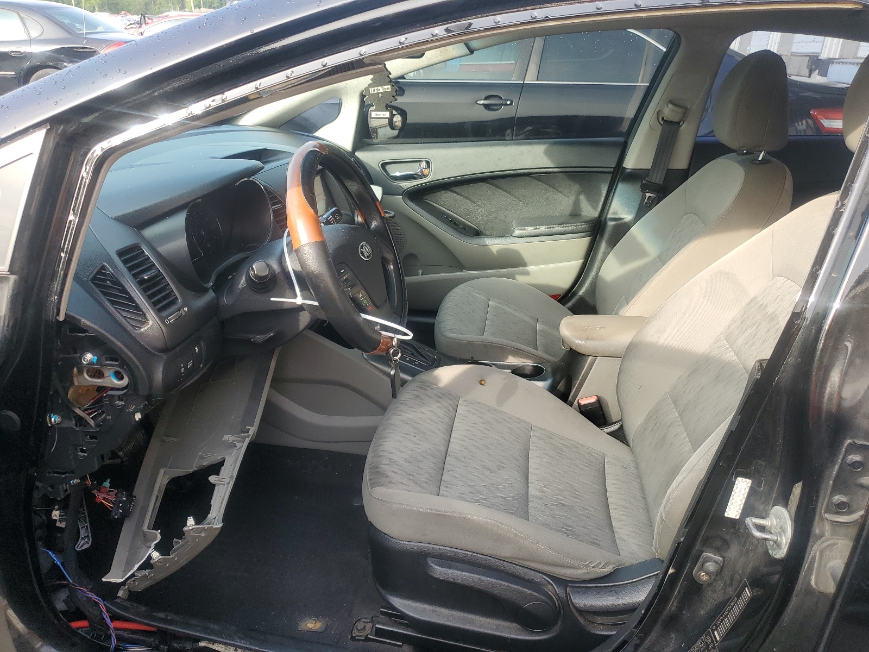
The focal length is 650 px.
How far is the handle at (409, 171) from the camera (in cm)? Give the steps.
Opposite edges: (381, 169), (430, 166)
Actual size ≈ 15.8 cm
Apparent size = √((430 - 381)² + (169 - 166)²) = 49 px
Depth = focal length · actual size / apparent size = 650 · 15.8 / 49 = 209.6 cm
